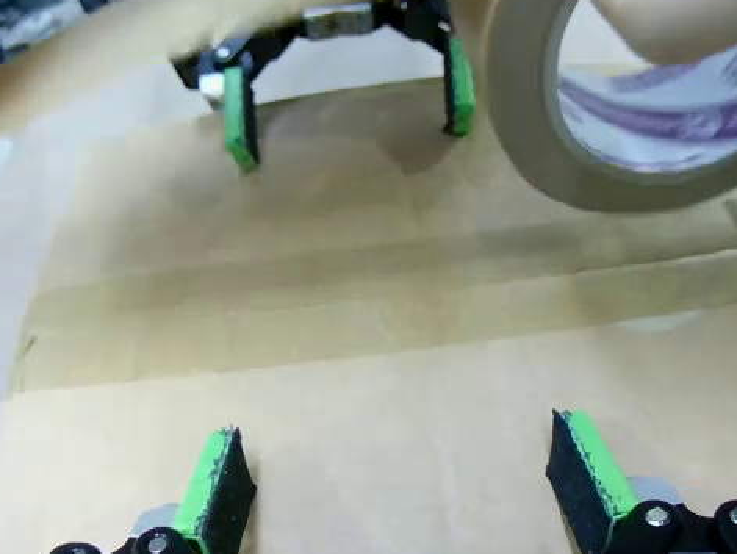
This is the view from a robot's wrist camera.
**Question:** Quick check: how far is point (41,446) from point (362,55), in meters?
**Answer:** 0.40 meters.

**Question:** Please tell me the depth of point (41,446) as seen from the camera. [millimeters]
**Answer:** 272 millimeters.

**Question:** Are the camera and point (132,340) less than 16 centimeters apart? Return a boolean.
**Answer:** False

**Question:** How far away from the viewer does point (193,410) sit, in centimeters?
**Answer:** 27 centimeters.

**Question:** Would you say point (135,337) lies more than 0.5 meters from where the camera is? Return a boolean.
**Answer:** False

